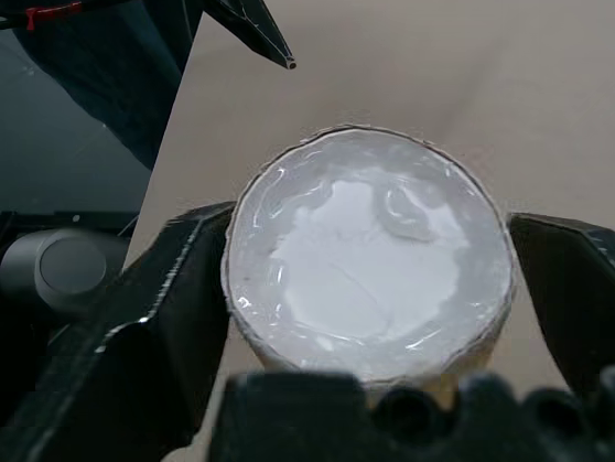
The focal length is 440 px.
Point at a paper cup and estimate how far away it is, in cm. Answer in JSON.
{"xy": [370, 264], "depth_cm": 8.8}
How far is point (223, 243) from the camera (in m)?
0.087
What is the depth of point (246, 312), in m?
0.079
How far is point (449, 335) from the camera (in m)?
0.078
